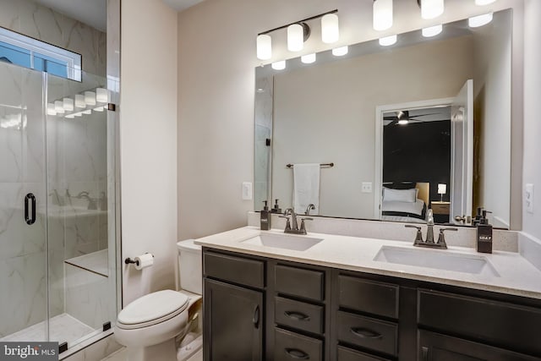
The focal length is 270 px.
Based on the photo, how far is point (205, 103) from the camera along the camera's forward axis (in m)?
2.21

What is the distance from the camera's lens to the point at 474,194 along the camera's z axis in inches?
53.7

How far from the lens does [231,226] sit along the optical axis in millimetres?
2107

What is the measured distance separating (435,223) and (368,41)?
3.68 feet

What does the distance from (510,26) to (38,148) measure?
3.01m

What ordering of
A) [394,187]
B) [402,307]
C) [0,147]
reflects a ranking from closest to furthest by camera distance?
[402,307] < [394,187] < [0,147]

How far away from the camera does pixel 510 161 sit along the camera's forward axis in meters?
1.27

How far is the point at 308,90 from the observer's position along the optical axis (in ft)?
6.00

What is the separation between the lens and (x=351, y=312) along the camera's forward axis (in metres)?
1.09

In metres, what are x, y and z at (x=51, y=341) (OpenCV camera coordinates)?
(-1.50, 1.11, 1.83)

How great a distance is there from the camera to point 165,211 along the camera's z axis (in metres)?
2.27

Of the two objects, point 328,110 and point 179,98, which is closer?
point 328,110

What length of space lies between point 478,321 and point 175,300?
1571 millimetres

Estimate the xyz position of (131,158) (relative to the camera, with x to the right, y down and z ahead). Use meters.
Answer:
(-1.04, -0.16, 2.00)

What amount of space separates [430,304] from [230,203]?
1.47 meters

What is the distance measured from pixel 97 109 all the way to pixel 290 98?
1.47 metres

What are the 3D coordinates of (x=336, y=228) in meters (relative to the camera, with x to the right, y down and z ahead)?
(0.41, 0.30, 1.69)

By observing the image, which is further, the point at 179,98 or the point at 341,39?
the point at 179,98

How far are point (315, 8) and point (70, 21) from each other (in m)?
2.27

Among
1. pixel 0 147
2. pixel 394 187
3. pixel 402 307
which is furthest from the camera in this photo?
pixel 0 147

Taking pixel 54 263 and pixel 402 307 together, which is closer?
pixel 402 307

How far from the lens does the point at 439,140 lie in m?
1.44

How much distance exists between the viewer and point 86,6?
2318 mm
